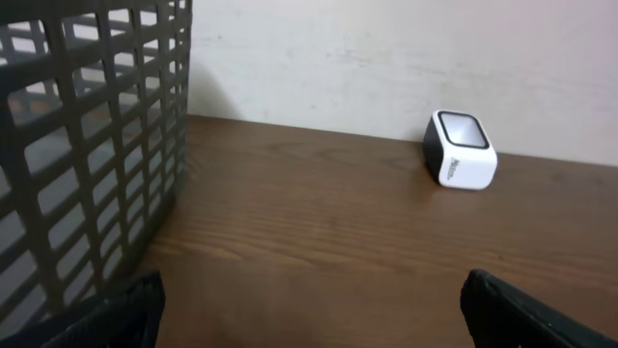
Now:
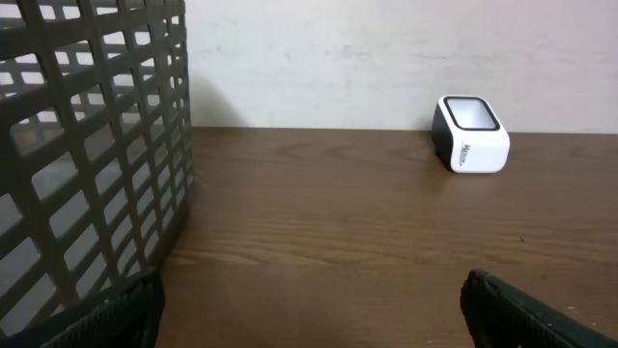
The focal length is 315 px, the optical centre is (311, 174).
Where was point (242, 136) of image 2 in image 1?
[235, 129]
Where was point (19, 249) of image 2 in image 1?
[4, 223]
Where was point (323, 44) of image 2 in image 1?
[326, 46]
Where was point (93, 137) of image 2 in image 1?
[90, 114]
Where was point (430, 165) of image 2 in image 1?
[418, 176]
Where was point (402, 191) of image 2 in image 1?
[390, 199]
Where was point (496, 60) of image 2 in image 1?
[491, 81]
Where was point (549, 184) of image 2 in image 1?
[531, 205]
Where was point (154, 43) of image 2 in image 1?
[160, 24]
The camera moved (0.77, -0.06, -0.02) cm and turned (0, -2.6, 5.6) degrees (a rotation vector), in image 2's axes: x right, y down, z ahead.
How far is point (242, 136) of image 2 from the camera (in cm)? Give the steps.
Match in image 1: (235, 129)
Lens distortion: small
Corrected for the turn = (235, 129) rotated by (0, 2.6, -5.6) degrees = (246, 136)
Parallax in x = 246 − 242 = 4 px, too small to triangulate
Depth ≈ 58.5 cm
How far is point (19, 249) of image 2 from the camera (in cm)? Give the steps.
Match in image 1: (4, 223)
Lens distortion: small
Corrected for the turn = (4, 223) rotated by (0, 2.6, -5.6) degrees = (37, 249)
Parallax in x = 37 − 19 = 18 px
Pixels from centre = 37 − 311 = -274 px
Depth = (focal length × move right − pixels from centre × move ahead) ÷ parallax = (315 × 0.77 − (-274) × (-0.02)) ÷ 18 = (242.55 − 5.48) ÷ 18 = 237.07 ÷ 18 = 13.2 cm
